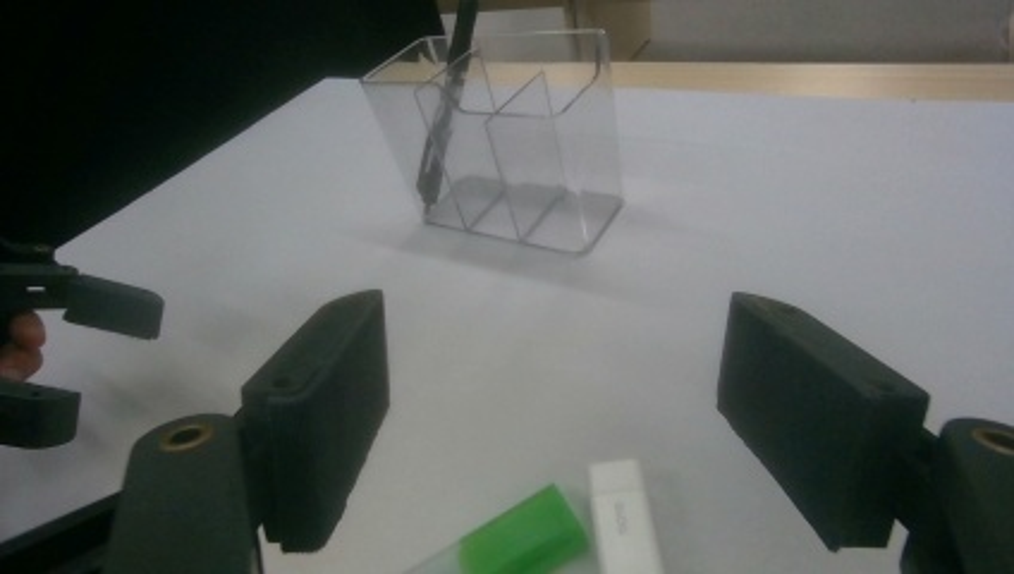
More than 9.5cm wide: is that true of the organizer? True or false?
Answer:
True.
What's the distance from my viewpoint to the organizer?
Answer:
About 25.9cm.
